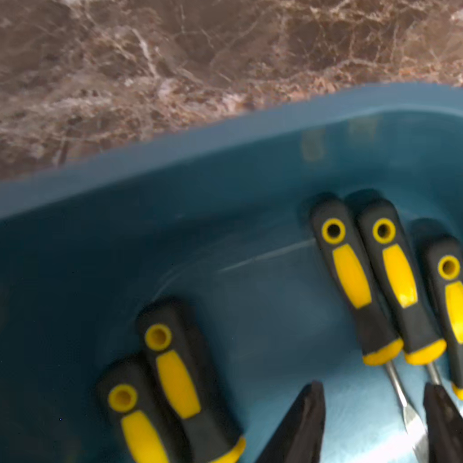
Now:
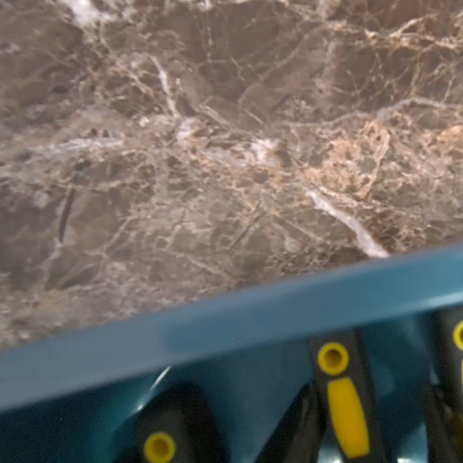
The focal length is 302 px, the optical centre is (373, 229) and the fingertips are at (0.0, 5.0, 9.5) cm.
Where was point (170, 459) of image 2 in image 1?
[168, 345]
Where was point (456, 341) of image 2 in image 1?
[375, 237]
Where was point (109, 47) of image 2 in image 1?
[95, 21]
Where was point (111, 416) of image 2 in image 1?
[114, 321]
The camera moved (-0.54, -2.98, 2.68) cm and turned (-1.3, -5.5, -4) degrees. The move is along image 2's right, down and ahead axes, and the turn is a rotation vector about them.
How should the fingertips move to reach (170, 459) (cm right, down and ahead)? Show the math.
Same point in image 1: (168, 345)
Lens distortion: small
With the camera's turn undone = (168, 345) rotated by (1.3, 5.5, 4) degrees = (203, 318)
Parallax in y = 318 - 459 = -141 px
Pixels from centre = 318 - 229 = 89 px
Depth = (focal length * move down - pixels from centre * move ahead) / parallax = (302 * (-2.98) - 89 * 2.68) / (-141) = (-899.96 - 238.52) / (-141) = -1138.48 / (-141) = 8.1 cm
Right of the camera ≈ -5.4 cm
Down from the camera ≈ 5.8 cm
Offset = (right, down, depth) - fingertips = (-5.4, 5.8, 8.1) - (0.0, 5.0, 9.5) = (-5.4, 0.8, -1.4) cm
Between the fingers? no
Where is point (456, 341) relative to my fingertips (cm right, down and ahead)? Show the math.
Same point in image 1: (375, 237)
Lens distortion: small
With the camera's turn undone = (375, 237) rotated by (1.3, 5.5, 4) degrees = (404, 231)
Parallax in y = 231 - 341 = -110 px
Pixels from centre = 231 - 229 = 2 px
Depth = (focal length * move down - pixels from centre * move ahead) / parallax = (302 * (-2.98) - 2 * 2.68) / (-110) = (-899.96 - 5.36) / (-110) = -905.32 / (-110) = 8.2 cm
Right of the camera ≈ 2.3 cm
Down from the camera ≈ 2.9 cm
Offset = (right, down, depth) - fingertips = (2.3, 2.9, 8.2) - (0.0, 5.0, 9.5) = (2.3, -2.1, -1.3) cm
Between the fingers? no
